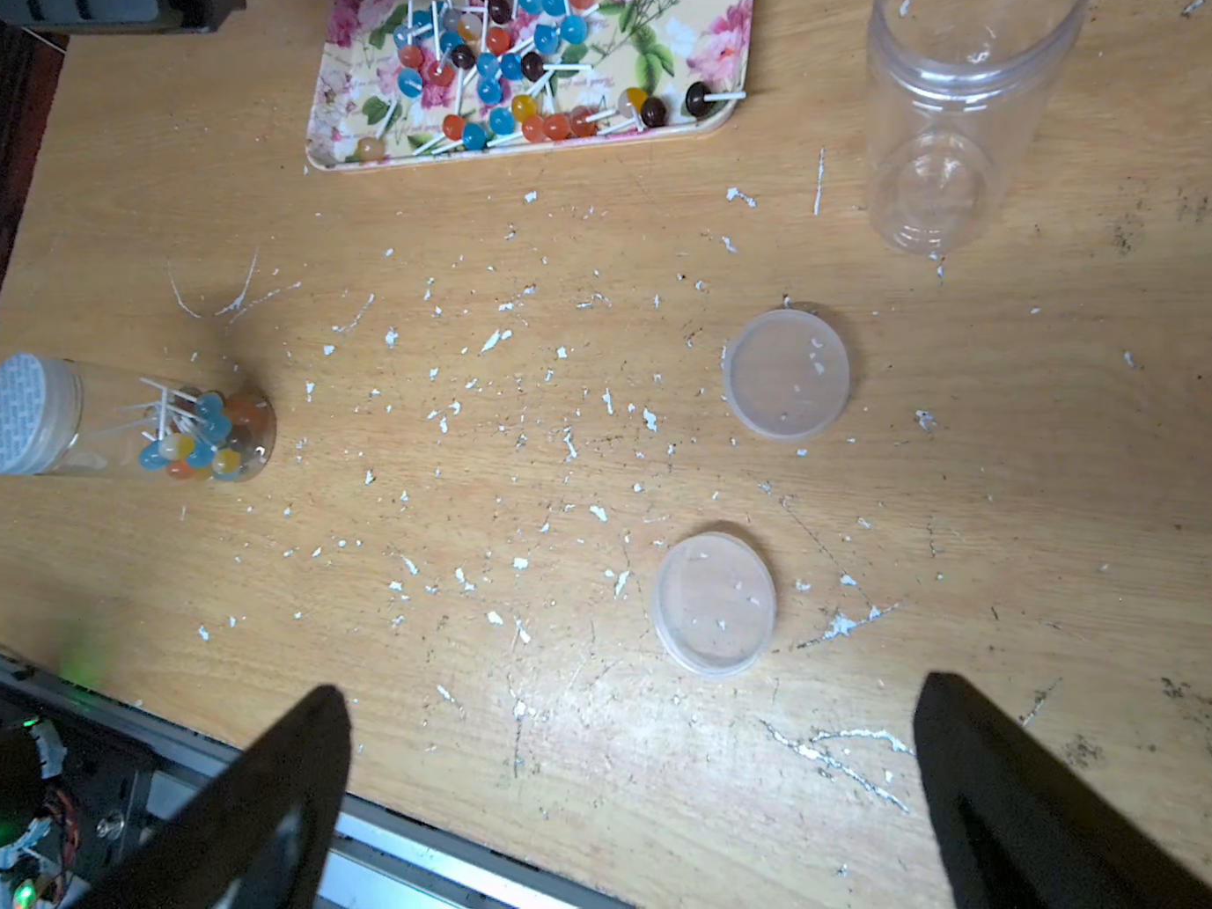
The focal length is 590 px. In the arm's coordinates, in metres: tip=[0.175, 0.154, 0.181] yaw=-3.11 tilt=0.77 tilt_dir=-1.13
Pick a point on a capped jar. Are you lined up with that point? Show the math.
Capped jar: pixel (116, 420)
Spot straight below the gripper: (775, 597)
Offset right in the picture ≈ -0.323 m
Offset up in the picture ≈ 0.075 m
Picture right, in the arm's axes = (cos(yaw), sin(yaw)) = (cos(-3.11), sin(-3.11)) = (-1.000, -0.032)
Picture up, in the arm's axes = (-sin(yaw), cos(yaw)) = (0.032, -1.000)
Move = offset right × picture right + offset up × picture up = -0.323 × (-1.000, -0.032) + 0.075 × (0.032, -1.000) = (0.325, -0.065) m
Target = tip + move = (0.175, 0.154) + (0.325, -0.065) = (0.500, 0.089) m
Distance to move = √(0.325² + (-0.065)²) = 0.331 m
Lined up (within 0.02 m)? 0.331 ≥ 0.02, so no
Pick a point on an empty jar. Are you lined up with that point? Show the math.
Empty jar: pixel (964, 72)
Spot straight below the gripper: (775, 597)
Offset right in the picture ≈ 0.071 m
Offset up in the picture ≈ 0.138 m
Picture right, in the arm's axes = (cos(yaw), sin(yaw)) = (cos(-3.11), sin(-3.11)) = (-1.000, -0.032)
Picture up, in the arm's axes = (-sin(yaw), cos(yaw)) = (0.032, -1.000)
Move = offset right × picture right + offset up × picture up = 0.071 × (-1.000, -0.032) + 0.138 × (0.032, -1.000) = (-0.067, -0.140) m
Target = tip + move = (0.175, 0.154) + (-0.067, -0.140) = (0.108, 0.014) m
Distance to move = √((-0.067)² + (-0.140)²) = 0.155 m
Lined up (within 0.02 m)? 0.155 ≥ 0.02, so no
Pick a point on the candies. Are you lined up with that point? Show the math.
Candies: pixel (503, 41)
Spot straight below the gripper: (775, 597)
Offset right in the picture ≈ -0.145 m
Offset up in the picture ≈ 0.295 m
Picture right, in the arm's axes = (cos(yaw), sin(yaw)) = (cos(-3.11), sin(-3.11)) = (-1.000, -0.032)
Picture up, in the arm's axes = (-sin(yaw), cos(yaw)) = (0.032, -1.000)
Move = offset right × picture right + offset up × picture up = -0.145 × (-1.000, -0.032) + 0.295 × (0.032, -1.000) = (0.154, -0.290) m
Target = tip + move = (0.175, 0.154) + (0.154, -0.290) = (0.329, -0.136) m
Distance to move = √(0.154² + (-0.290)²) = 0.328 m
Lined up (within 0.02 m)? 0.328 ≥ 0.02, so no
